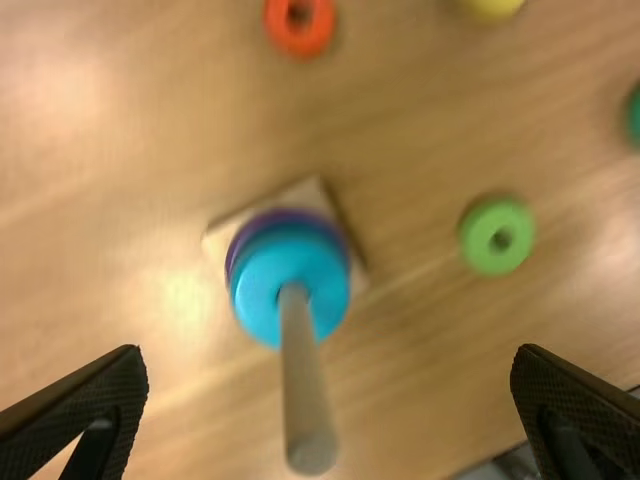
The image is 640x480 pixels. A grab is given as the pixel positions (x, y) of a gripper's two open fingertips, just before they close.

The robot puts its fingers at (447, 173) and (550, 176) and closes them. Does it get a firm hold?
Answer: No

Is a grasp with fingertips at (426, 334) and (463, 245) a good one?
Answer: No

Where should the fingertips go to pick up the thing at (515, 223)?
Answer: [[470, 280], [510, 187]]

